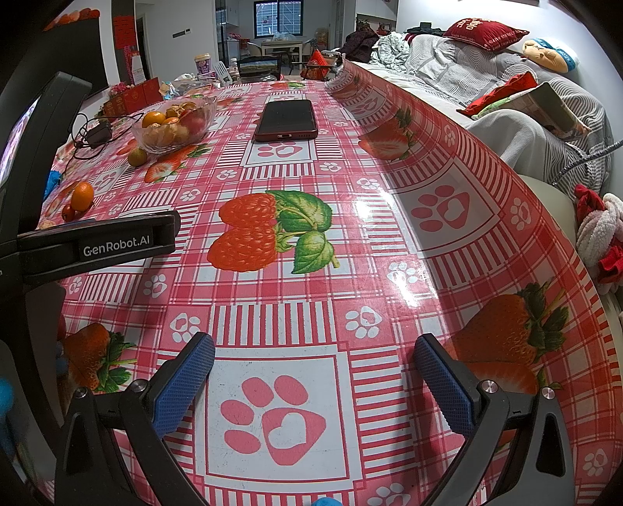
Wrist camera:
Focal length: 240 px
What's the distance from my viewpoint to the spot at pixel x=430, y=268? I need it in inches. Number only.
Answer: 5.5
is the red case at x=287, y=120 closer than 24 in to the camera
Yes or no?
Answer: yes
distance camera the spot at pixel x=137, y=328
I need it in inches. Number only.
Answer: 4.4
